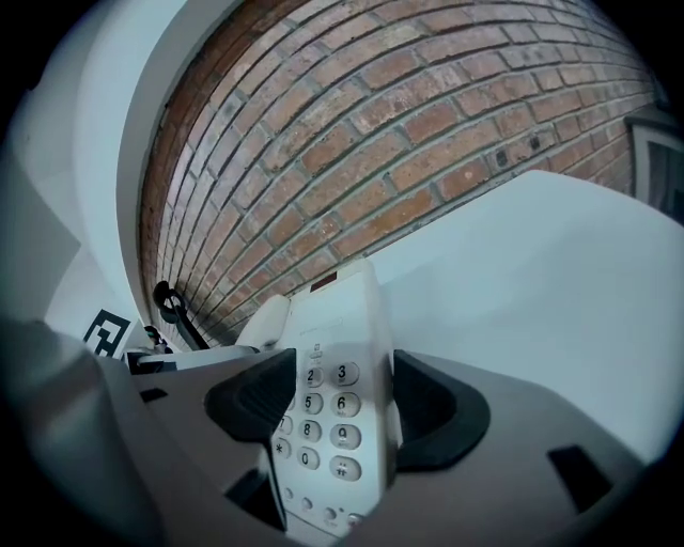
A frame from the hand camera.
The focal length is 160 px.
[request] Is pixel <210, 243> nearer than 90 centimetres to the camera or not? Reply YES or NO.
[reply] YES.
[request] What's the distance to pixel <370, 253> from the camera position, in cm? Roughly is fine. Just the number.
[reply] 36
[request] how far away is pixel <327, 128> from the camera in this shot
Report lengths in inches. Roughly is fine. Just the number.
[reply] 9
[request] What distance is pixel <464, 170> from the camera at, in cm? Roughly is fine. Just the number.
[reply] 23
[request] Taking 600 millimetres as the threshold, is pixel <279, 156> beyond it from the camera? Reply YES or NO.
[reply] NO.
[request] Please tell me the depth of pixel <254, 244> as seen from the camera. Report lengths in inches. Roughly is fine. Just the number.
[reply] 16
